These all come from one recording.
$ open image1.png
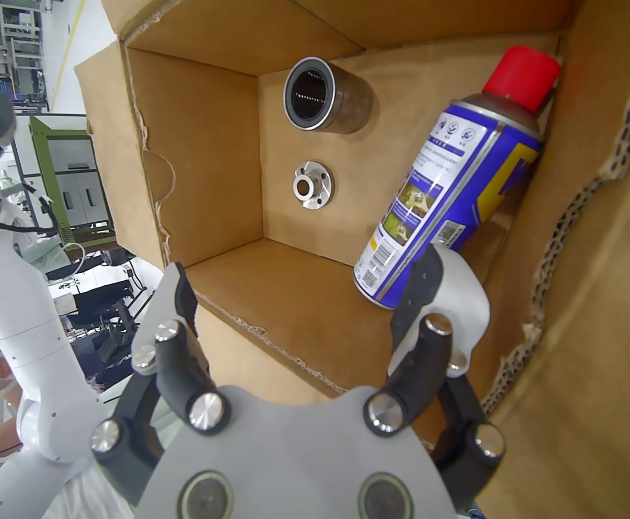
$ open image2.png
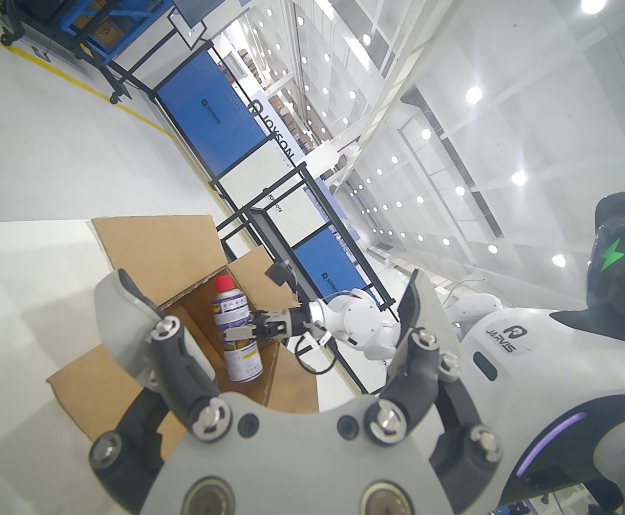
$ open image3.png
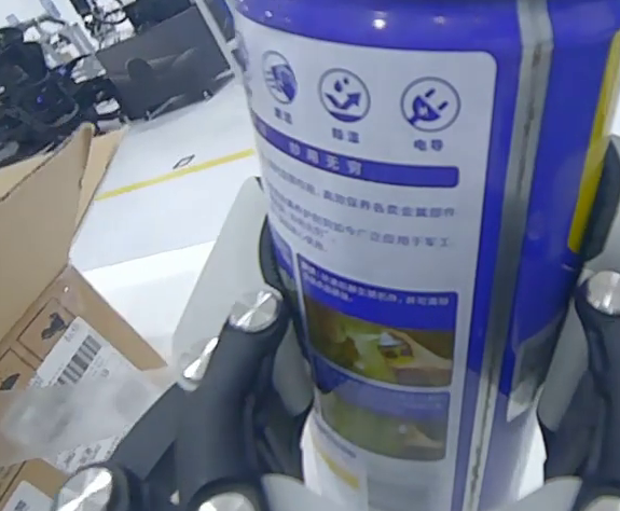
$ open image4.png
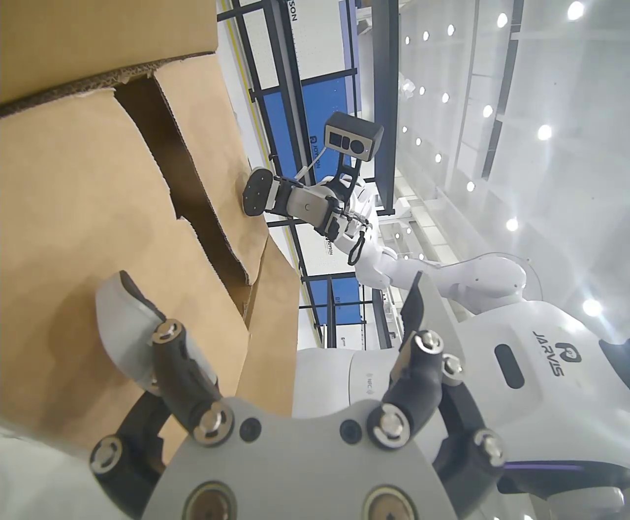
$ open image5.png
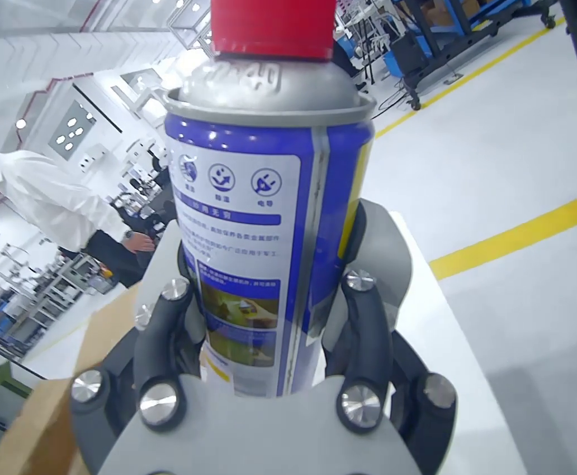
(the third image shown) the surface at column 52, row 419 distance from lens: 33.8 centimeters.
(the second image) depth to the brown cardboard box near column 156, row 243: 31.5 centimeters.
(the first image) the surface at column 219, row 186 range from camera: 26.8 centimeters.
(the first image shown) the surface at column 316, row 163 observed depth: 26.5 centimeters.
